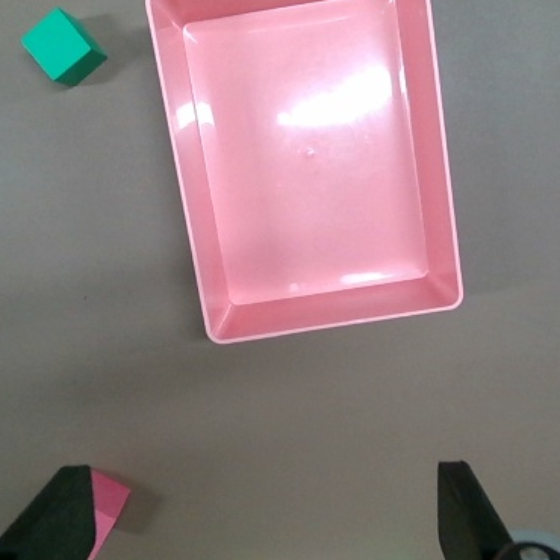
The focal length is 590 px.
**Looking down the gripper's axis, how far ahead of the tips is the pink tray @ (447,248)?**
396 mm

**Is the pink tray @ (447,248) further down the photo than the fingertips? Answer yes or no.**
No

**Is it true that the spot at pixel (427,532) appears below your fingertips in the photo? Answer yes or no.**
Yes

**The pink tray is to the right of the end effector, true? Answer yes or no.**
Yes

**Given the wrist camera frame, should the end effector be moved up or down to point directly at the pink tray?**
Up

